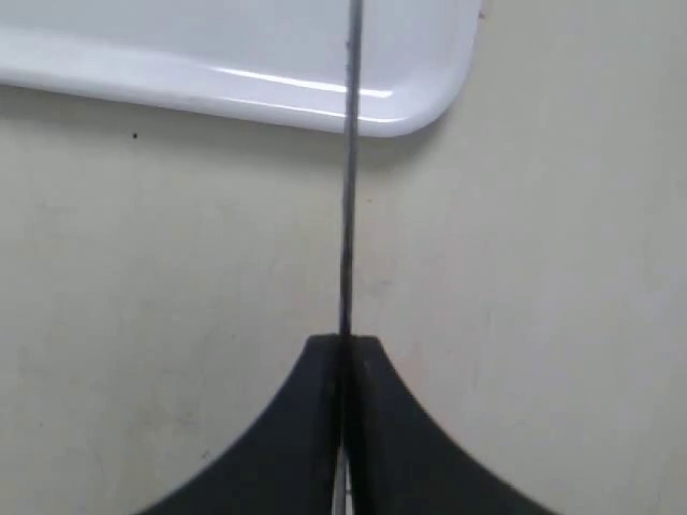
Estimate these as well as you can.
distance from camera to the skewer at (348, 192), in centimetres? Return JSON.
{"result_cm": 20.9}

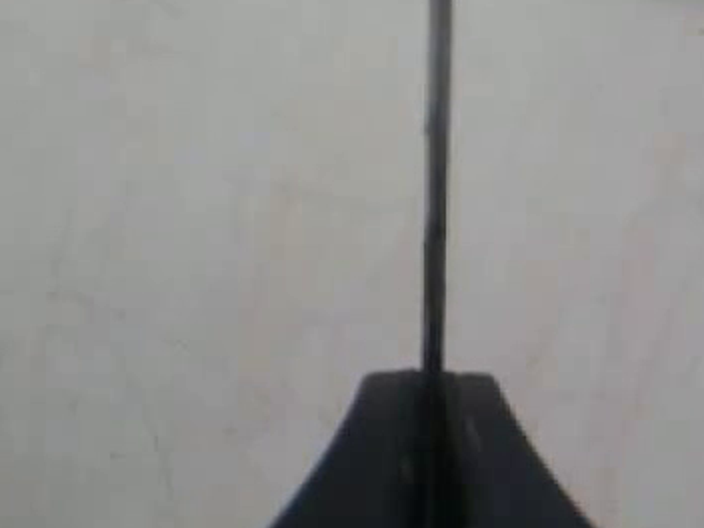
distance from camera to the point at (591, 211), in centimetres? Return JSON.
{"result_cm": 21.2}

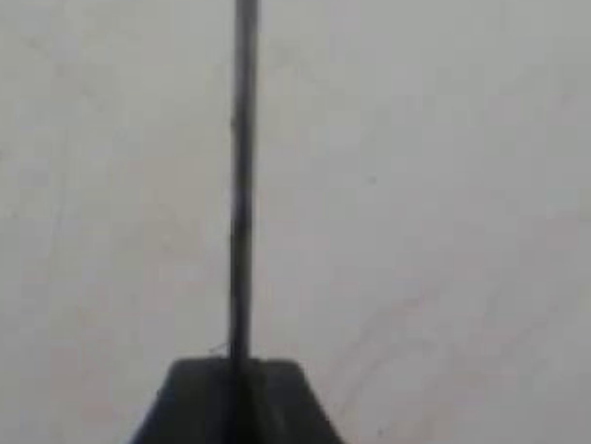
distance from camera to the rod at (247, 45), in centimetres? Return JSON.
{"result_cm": 20.7}

